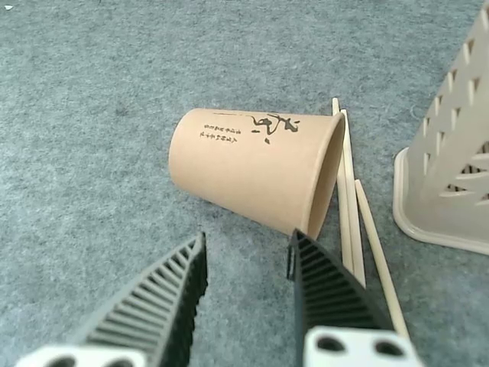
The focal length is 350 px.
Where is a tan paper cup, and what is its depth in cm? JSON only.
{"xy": [265, 166], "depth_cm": 15.4}
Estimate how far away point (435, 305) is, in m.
0.189
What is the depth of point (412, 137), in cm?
24.0
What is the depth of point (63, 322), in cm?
19.6
